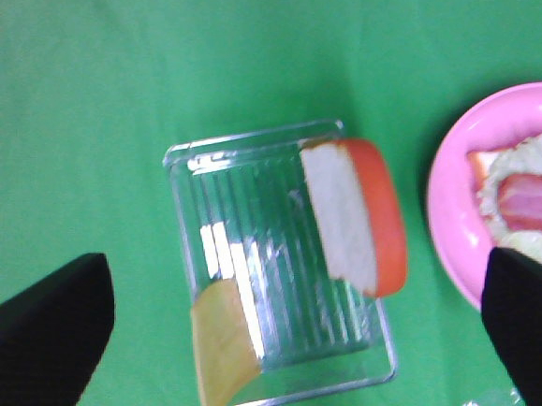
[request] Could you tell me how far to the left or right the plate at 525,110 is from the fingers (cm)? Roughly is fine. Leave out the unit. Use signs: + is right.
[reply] 19
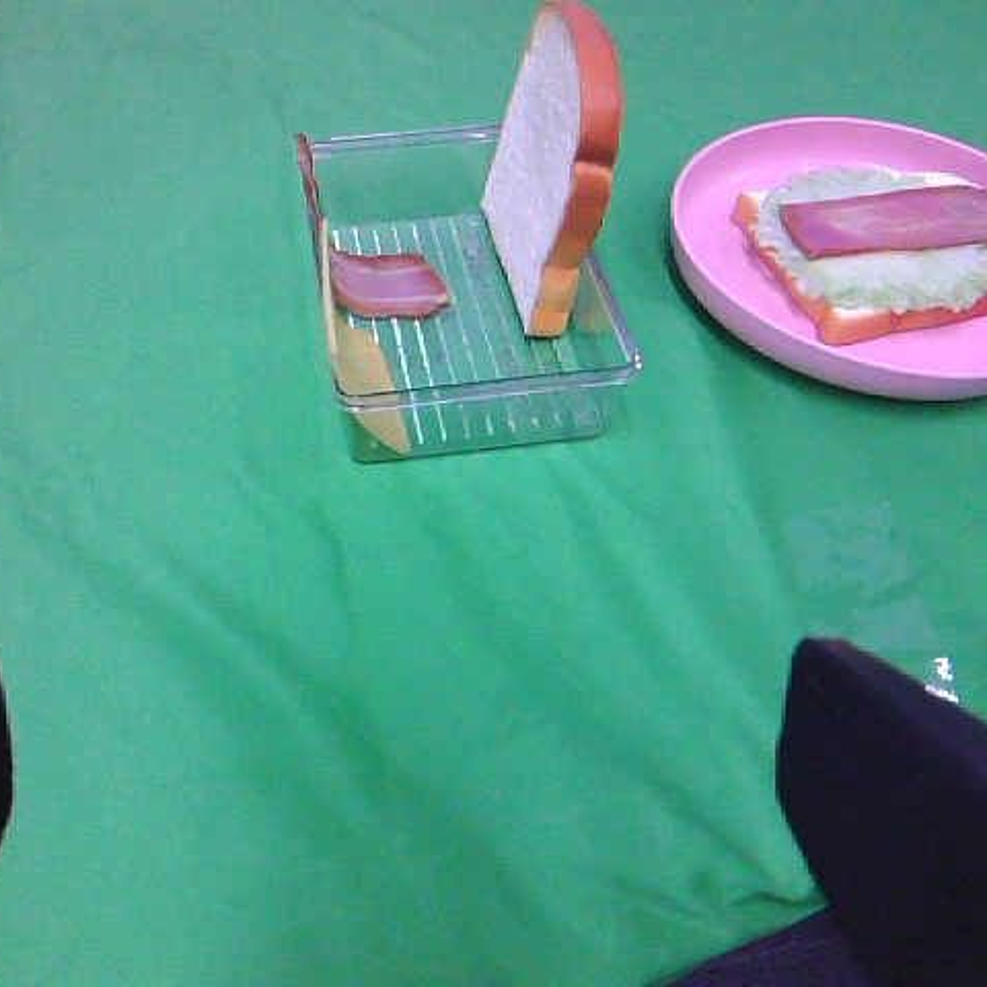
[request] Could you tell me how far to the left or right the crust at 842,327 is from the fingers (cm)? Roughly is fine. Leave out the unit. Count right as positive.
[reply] 22
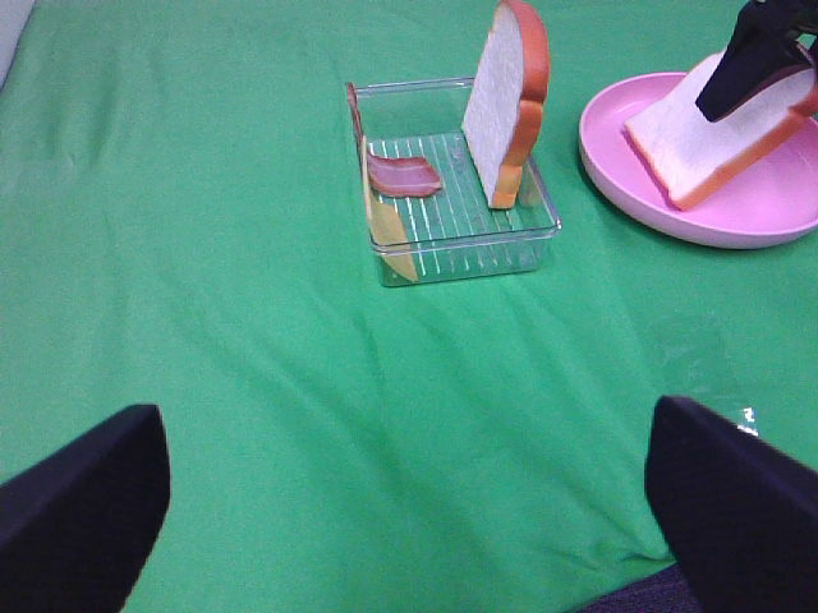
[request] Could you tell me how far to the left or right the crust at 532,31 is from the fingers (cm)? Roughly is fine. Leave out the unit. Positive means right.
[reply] 9
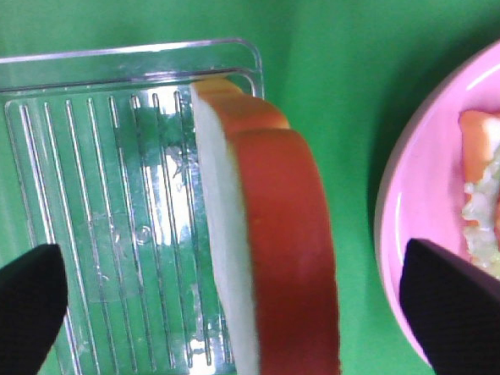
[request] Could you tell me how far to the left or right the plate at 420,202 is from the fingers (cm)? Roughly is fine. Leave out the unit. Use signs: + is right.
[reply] 10
